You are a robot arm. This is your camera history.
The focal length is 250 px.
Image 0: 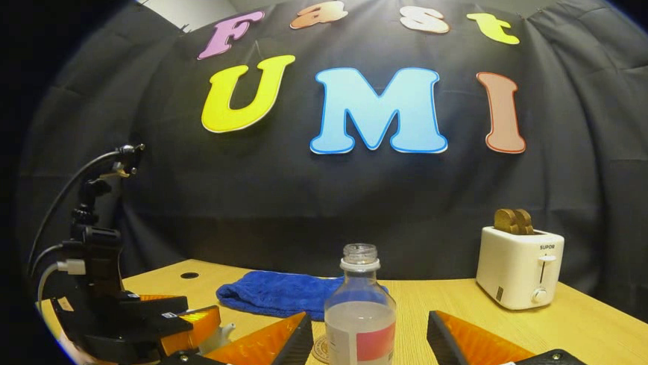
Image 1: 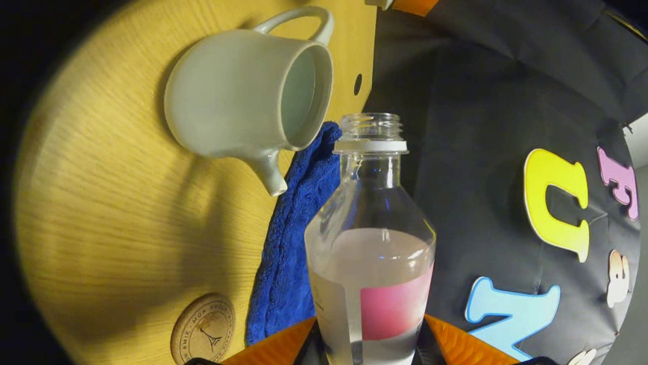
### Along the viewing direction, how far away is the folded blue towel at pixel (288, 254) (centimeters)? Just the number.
30.9

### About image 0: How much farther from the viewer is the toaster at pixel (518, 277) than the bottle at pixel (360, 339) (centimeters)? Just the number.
13.3

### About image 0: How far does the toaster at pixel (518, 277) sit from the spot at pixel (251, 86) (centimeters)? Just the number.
84.9

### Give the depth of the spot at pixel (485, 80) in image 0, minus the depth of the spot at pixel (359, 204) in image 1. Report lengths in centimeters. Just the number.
41.9

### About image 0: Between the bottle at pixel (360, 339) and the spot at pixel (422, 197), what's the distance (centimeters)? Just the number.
44.7

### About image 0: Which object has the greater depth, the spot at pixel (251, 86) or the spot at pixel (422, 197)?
spot at pixel (251, 86)

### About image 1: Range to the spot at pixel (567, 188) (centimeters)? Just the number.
37.6

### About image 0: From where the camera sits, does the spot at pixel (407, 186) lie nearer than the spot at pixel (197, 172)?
Yes.

